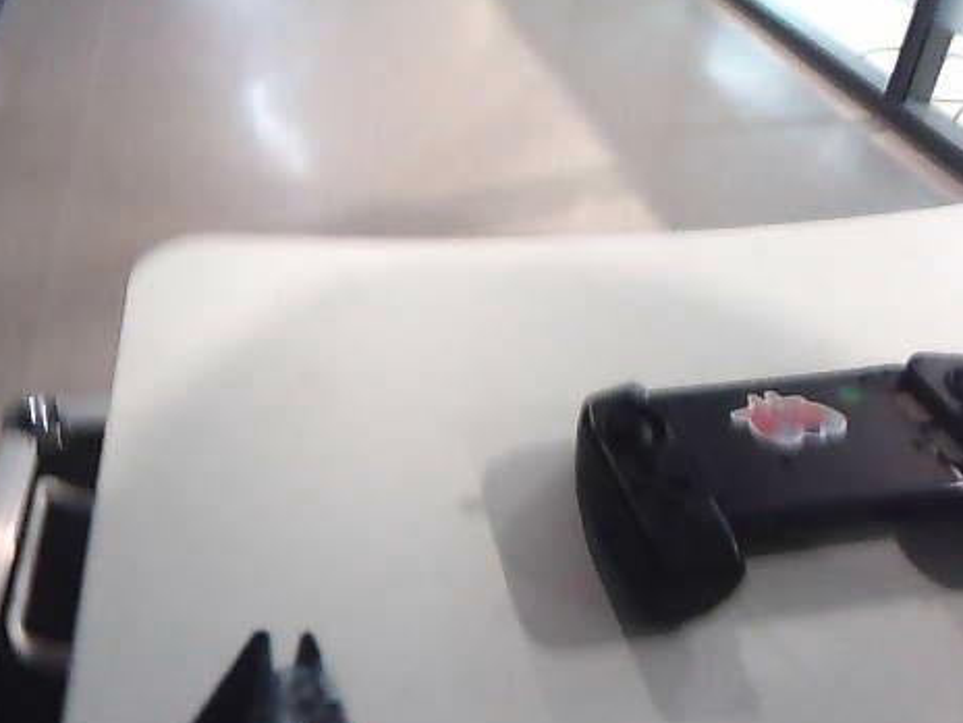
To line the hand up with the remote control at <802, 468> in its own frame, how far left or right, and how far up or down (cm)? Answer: Right by 19.7 cm / down by 19.1 cm.
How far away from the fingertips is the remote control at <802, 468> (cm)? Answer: Roughly 38.0 cm.
